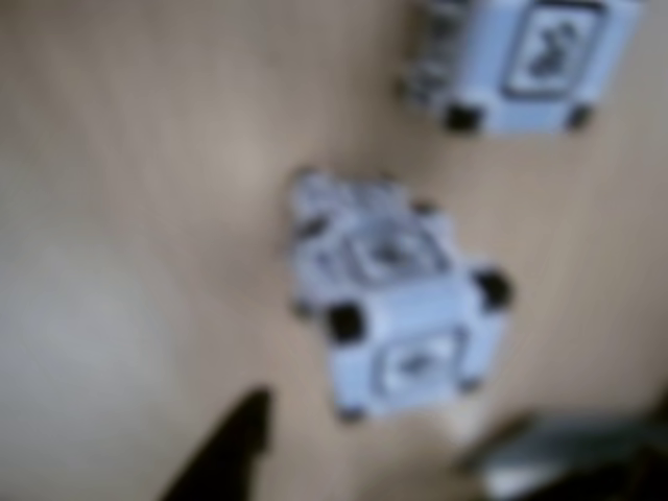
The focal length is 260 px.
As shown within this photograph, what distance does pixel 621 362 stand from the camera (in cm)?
16.5

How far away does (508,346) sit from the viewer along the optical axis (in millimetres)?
172

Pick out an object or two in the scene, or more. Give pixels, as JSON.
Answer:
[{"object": "lone cube", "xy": [523, 58]}]
